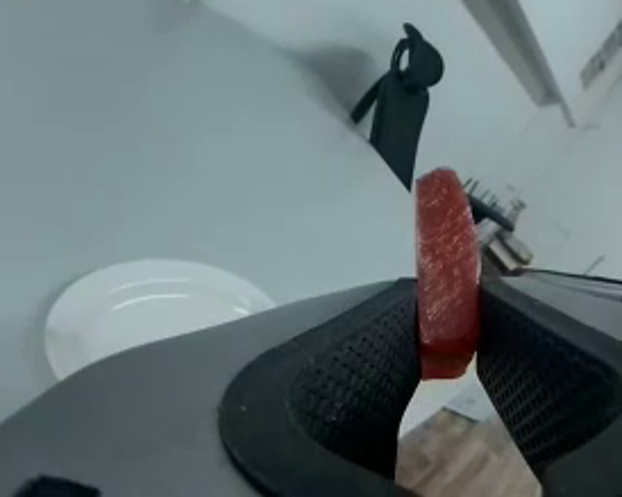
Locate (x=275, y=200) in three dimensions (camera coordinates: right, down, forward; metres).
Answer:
(-0.045, -0.058, 0.449)

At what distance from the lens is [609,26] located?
121.8cm

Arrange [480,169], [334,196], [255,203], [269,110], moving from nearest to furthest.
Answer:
[255,203]
[334,196]
[269,110]
[480,169]

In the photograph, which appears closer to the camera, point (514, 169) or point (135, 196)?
point (135, 196)

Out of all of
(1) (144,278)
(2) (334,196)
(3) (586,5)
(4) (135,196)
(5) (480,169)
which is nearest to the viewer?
(1) (144,278)

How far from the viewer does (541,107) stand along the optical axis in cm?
185.6

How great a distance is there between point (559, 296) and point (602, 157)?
9.844 feet

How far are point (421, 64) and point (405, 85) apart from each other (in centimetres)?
8.0

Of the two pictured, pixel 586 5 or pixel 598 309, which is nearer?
pixel 598 309

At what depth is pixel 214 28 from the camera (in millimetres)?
720

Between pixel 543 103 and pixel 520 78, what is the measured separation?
503mm

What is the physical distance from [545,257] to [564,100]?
1361 mm

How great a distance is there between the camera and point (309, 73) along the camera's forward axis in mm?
975

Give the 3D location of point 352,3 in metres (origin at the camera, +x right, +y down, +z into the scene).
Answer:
(0.085, -0.755, 0.904)

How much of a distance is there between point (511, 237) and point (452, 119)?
3.818 feet

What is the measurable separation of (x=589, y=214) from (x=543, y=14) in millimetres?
1875

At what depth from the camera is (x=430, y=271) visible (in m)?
0.104

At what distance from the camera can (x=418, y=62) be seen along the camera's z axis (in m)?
0.802

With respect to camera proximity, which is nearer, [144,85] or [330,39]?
[144,85]

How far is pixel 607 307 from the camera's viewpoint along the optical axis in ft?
0.229

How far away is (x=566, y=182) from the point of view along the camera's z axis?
2.277 m

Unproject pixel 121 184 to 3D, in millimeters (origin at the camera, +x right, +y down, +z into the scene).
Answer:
(-172, -46, 317)

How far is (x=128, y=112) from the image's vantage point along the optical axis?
0.378 m
